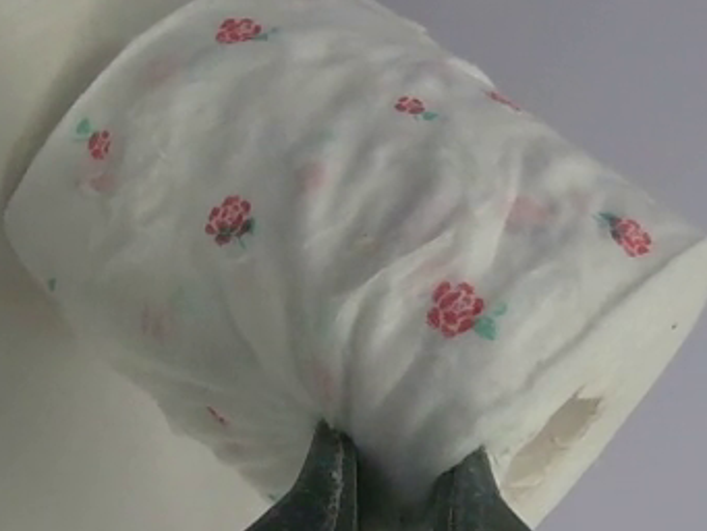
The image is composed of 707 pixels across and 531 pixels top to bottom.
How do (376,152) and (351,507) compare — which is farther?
(376,152)

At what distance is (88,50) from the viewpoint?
0.665 feet

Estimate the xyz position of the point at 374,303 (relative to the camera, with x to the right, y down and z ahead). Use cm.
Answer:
(0.3, 0.6, 12.6)

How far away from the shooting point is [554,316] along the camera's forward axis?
125 mm

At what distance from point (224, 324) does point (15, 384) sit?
81 mm

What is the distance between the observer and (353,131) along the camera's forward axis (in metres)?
0.147

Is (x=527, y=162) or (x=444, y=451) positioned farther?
(x=527, y=162)

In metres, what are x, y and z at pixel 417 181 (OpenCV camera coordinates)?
(0.011, -0.014, 0.138)

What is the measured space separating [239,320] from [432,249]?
35mm

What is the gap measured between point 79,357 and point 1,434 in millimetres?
32

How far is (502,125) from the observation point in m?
0.150

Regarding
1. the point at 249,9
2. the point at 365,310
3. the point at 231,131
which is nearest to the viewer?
the point at 365,310

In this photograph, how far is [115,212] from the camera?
155 mm

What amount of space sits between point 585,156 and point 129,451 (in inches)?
6.73

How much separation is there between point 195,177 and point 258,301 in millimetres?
28

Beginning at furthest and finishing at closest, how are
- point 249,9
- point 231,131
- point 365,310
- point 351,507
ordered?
point 249,9
point 231,131
point 365,310
point 351,507

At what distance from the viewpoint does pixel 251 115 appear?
6.04 inches

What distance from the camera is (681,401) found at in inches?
16.41

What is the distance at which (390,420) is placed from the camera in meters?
0.121

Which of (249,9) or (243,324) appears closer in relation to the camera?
(243,324)

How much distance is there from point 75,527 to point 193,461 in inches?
2.80

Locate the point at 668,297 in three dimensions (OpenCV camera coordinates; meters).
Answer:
(0.058, 0.006, 0.145)

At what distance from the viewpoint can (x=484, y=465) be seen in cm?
11.3
